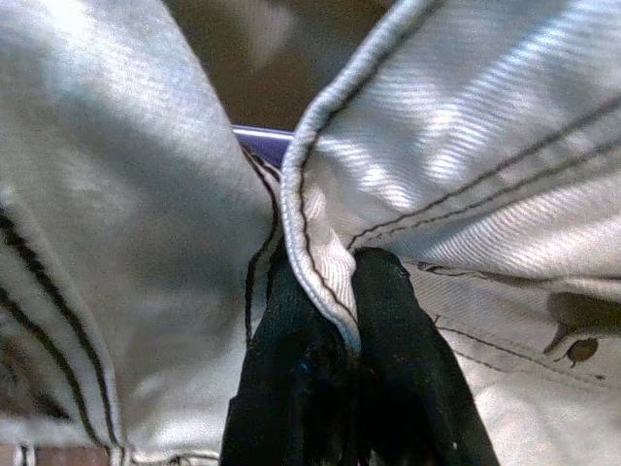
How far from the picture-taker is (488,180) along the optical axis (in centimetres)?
6.2

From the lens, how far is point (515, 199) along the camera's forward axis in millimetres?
64

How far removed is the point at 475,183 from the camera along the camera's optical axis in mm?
64

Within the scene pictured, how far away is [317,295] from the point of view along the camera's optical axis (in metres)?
0.063

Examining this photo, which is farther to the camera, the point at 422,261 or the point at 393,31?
the point at 422,261

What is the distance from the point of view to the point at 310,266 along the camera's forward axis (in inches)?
2.50

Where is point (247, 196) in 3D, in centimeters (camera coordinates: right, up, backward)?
(-1.1, 0.6, -7.0)

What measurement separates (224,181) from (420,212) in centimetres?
3.5

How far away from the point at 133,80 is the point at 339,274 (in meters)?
0.043

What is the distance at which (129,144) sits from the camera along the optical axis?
0.059 metres

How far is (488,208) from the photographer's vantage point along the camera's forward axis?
6.6cm

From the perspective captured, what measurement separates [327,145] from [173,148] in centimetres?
2.4

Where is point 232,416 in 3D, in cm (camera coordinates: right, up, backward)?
(-1.1, -2.7, -5.7)

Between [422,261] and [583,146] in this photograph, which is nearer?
[583,146]

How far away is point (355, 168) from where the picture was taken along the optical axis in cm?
6.6

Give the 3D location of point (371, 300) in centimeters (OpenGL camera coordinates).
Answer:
(1.0, -1.2, -6.6)

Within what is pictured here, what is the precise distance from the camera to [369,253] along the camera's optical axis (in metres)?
0.075

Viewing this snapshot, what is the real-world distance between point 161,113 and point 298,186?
23mm
